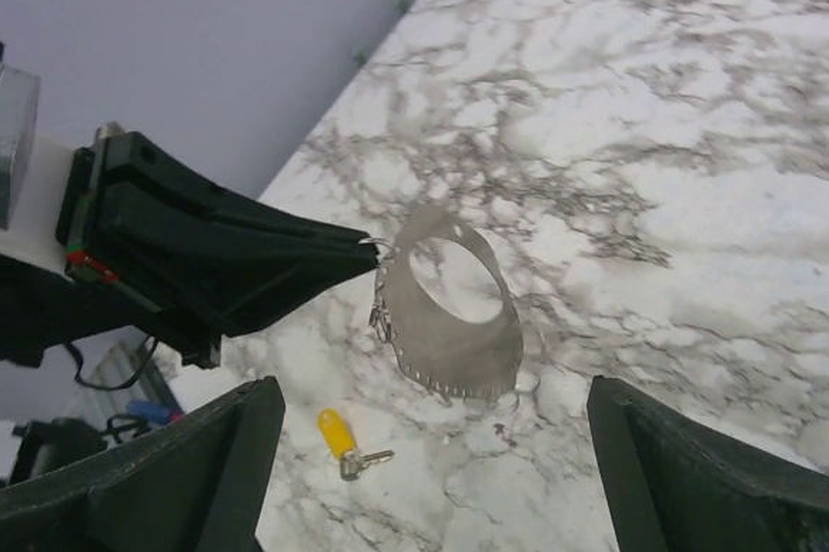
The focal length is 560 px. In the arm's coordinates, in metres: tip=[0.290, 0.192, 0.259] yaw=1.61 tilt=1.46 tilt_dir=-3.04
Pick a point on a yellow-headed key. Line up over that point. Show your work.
Yellow-headed key: pixel (337, 434)
Going straight down, the gripper lands at: (648, 545)
Error right in the image ≈ -0.238 m
Error up in the image ≈ 0.112 m
Image right, in the arm's axes = (cos(yaw), sin(yaw)) = (cos(1.61), sin(1.61)) = (-0.039, 0.999)
Image up, in the arm's axes = (-sin(yaw), cos(yaw)) = (-0.999, -0.039)
Move = error right × image right + error up × image up = -0.238 × (-0.039, 0.999) + 0.112 × (-0.999, -0.039) = (-0.103, -0.242) m
New position = tip + move = (0.290, 0.192) + (-0.103, -0.242) = (0.187, -0.050) m
Distance to move = √((-0.103)² + (-0.242)²) = 0.263 m
Lined up to begin with (within 0.02 m)? 0.263 ≥ 0.02, so no
